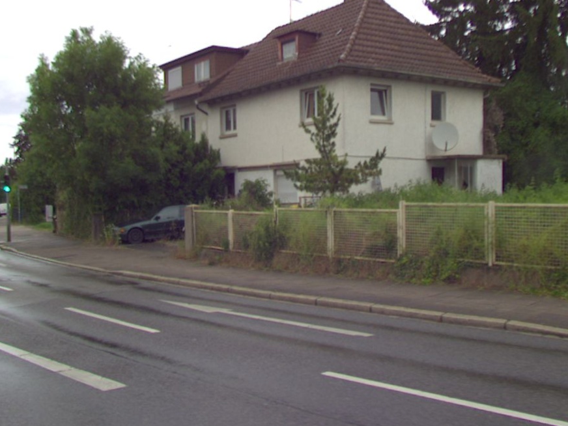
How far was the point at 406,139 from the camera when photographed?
24.3 m

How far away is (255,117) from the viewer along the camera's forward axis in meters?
26.8

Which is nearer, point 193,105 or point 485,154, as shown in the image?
point 485,154

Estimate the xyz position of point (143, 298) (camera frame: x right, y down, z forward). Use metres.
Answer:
(-2.42, 1.43, 11.08)

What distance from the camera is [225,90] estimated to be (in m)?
27.5

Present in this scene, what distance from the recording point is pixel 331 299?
34.9 ft

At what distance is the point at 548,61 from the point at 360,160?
17029 mm

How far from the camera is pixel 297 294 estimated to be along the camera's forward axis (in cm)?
1135

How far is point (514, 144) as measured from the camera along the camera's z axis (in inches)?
1294

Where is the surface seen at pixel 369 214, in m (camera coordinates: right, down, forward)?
(1.90, 0.04, 14.59)

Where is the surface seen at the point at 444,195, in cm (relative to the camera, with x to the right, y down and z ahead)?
(330, -35, 1353)

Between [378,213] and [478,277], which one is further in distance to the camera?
[378,213]

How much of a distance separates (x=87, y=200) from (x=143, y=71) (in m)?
6.08

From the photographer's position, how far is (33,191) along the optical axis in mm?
55122

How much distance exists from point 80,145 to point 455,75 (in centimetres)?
1600

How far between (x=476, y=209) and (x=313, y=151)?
12.6 m

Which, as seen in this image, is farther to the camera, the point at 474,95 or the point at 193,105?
the point at 193,105

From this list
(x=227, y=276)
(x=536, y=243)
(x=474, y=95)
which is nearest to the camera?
(x=536, y=243)

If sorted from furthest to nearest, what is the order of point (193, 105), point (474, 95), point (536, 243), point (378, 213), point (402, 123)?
point (193, 105) → point (474, 95) → point (402, 123) → point (378, 213) → point (536, 243)

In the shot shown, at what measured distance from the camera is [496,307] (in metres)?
9.01

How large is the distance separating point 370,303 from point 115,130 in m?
16.1

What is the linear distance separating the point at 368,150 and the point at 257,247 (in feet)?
28.3

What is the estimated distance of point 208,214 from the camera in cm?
1843
